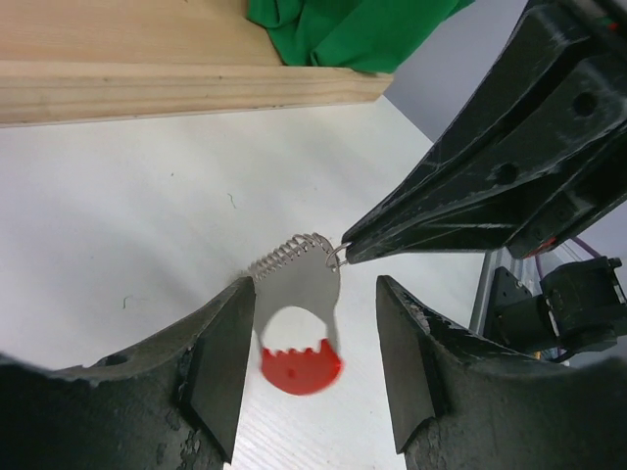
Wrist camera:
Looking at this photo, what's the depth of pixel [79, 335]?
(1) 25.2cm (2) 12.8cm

1

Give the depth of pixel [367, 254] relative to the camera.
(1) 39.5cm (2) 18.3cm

2

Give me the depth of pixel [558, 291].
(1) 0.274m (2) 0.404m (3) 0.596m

2

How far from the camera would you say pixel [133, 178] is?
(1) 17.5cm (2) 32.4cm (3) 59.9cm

2

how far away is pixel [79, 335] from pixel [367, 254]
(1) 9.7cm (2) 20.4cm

2

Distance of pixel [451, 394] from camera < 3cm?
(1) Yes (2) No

2

